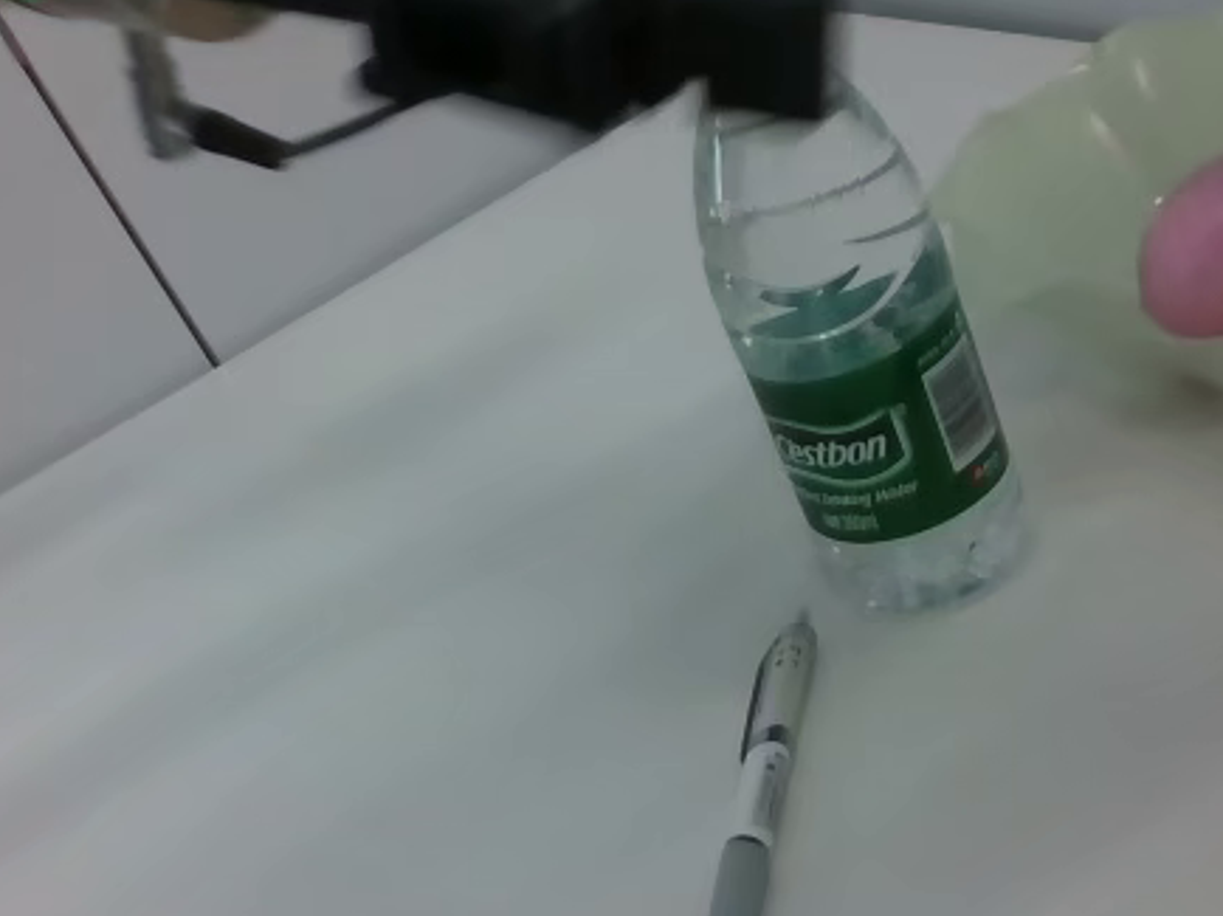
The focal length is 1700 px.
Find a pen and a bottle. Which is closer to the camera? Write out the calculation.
Pen: at (779, 691), depth ≈ 45.7 cm
Bottle: at (824, 246), depth ≈ 41.4 cm
Comparison: 41.4 < 45.7
Answer: bottle
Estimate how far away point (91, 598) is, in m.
0.703
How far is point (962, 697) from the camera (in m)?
0.437
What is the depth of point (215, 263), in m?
0.861
